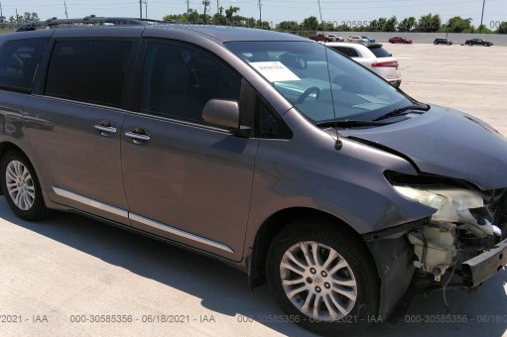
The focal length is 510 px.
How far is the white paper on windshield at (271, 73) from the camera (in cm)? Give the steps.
Edge pixels: (249, 63), (300, 80)
Actual span ~ 36.9 cm
Span in pixels = sqrt((300 - 249)**2 + (80 - 63)**2) = 54 px
Depth = focal length * actual span / span in pixels = 510 * 36.9 / 54 = 348.5 cm
